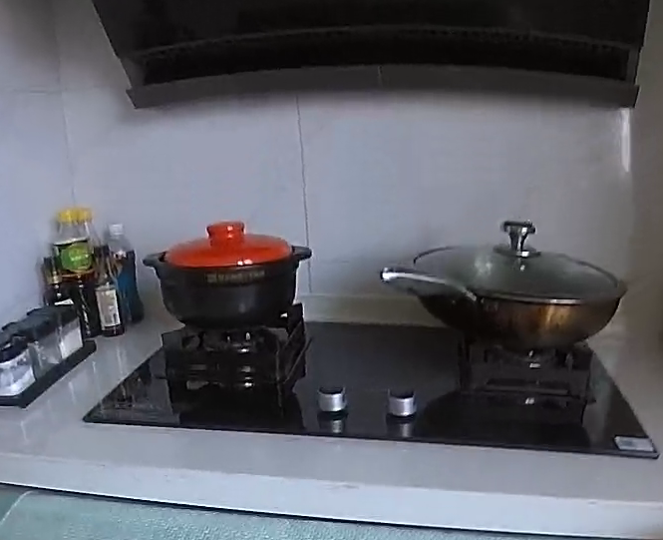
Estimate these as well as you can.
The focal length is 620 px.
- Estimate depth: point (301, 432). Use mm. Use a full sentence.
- The range from the camera to point (301, 432) is 721 millimeters.
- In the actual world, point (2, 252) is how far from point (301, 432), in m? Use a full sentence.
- The distance of point (2, 252) from point (301, 432) is about 0.628 meters.
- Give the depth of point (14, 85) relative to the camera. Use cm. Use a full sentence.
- The distance between the lens and point (14, 85) is 100.0 centimeters.
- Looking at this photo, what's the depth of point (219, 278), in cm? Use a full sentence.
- Point (219, 278) sits 84.6 centimeters from the camera.
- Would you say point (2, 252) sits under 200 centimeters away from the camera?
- yes
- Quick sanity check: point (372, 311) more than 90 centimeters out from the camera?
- yes
